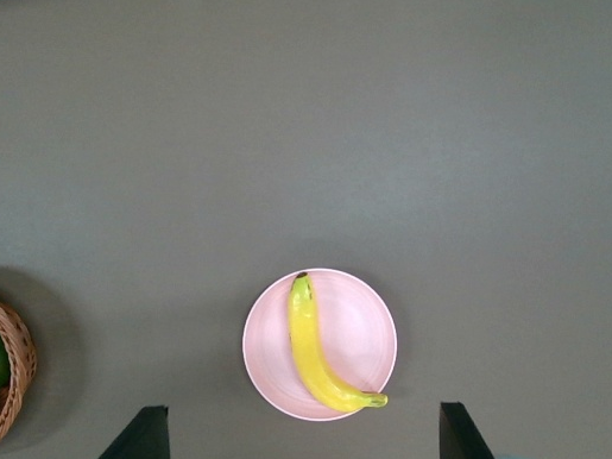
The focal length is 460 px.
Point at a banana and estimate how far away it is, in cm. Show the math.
Pixel: (320, 378)
Edges: (287, 300), (358, 409)
Apparent size = √((358 − 287)² + (409 − 300)²) = 130 px
True size ≈ 16.1 cm
Depth = focal length × true size ÷ apparent size = 460 × 16.1 ÷ 130 = 57.0 cm
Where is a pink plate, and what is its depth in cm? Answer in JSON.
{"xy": [357, 322], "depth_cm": 60.2}
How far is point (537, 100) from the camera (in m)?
0.603
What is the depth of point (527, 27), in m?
0.601
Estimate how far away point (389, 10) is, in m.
0.600
